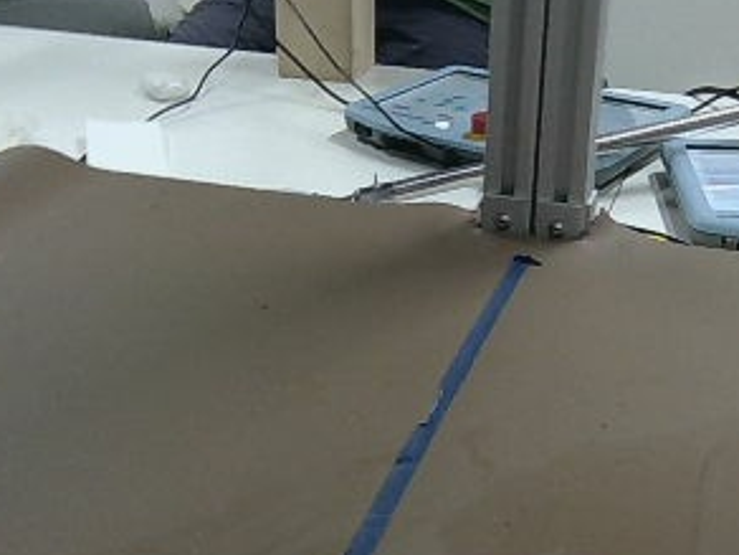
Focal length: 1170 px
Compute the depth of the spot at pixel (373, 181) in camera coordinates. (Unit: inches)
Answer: Approximately 42 in
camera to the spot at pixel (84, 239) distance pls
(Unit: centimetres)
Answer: Approximately 69 cm
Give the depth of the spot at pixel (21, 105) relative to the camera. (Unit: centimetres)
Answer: Approximately 128 cm
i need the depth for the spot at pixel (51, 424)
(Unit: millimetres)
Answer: Approximately 512 mm
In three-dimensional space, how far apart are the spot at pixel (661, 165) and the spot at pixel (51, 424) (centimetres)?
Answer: Approximately 70 cm
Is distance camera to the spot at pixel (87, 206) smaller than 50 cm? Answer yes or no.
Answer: No
